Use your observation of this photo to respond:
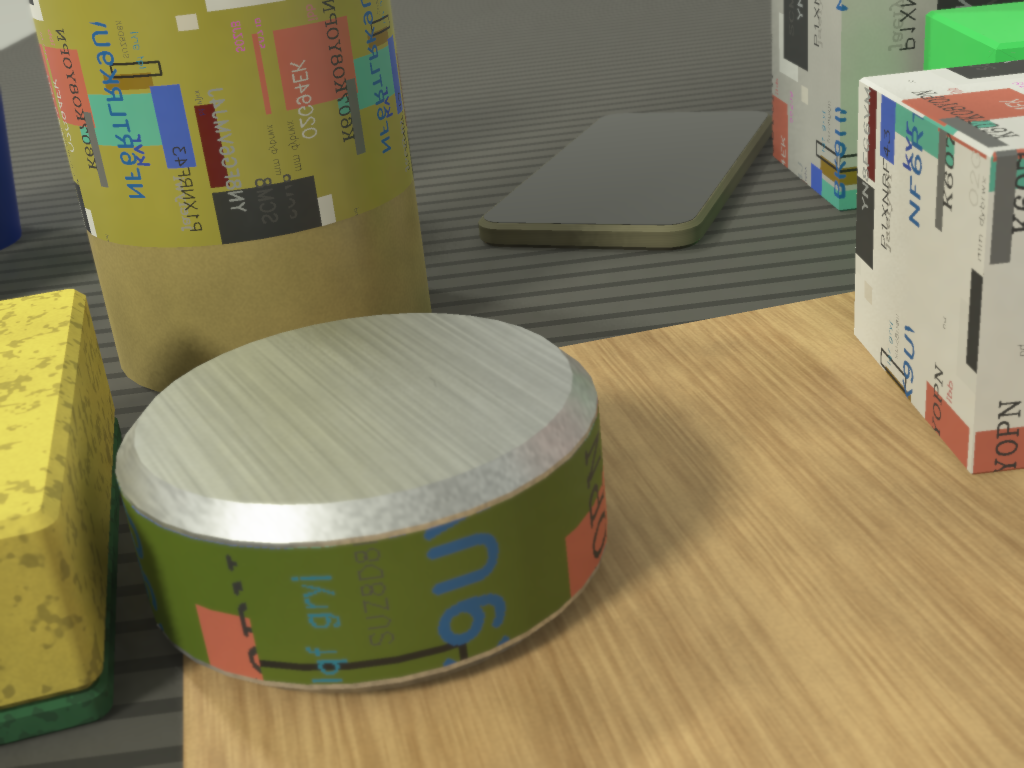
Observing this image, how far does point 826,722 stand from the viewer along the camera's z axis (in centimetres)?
18.0

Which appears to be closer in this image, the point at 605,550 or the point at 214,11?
the point at 605,550

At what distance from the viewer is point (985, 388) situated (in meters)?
0.231

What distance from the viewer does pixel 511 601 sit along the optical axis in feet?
0.639

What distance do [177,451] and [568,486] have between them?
6.5 cm

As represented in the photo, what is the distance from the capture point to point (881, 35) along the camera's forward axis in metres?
0.375

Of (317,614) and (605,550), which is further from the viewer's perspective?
(605,550)

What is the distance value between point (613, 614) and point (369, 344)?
7.1cm

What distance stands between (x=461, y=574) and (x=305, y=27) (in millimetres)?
151

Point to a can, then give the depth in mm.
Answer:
[367,500], 182 mm

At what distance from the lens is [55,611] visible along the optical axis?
187 mm

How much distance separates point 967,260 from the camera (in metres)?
0.228

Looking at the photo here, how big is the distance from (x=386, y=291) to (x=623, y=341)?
6.3cm

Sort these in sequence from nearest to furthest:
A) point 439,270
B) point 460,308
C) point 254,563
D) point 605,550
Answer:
point 254,563 < point 605,550 < point 460,308 < point 439,270

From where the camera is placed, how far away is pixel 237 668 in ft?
0.641

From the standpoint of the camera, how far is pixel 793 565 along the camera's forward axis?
217 millimetres

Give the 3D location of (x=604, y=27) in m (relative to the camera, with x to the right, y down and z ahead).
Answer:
(0.060, -0.230, 0.790)

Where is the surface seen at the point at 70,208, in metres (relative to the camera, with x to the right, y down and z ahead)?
(-0.180, -0.072, 0.500)
